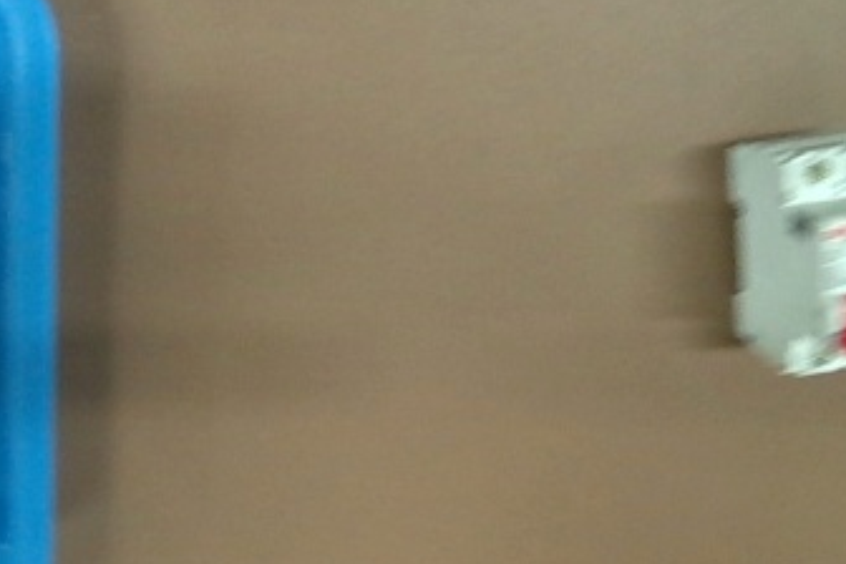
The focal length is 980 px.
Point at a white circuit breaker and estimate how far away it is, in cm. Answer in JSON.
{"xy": [839, 248], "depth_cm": 29.6}
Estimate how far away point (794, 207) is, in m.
0.314
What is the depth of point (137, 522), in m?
0.393
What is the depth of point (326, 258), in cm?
36.3
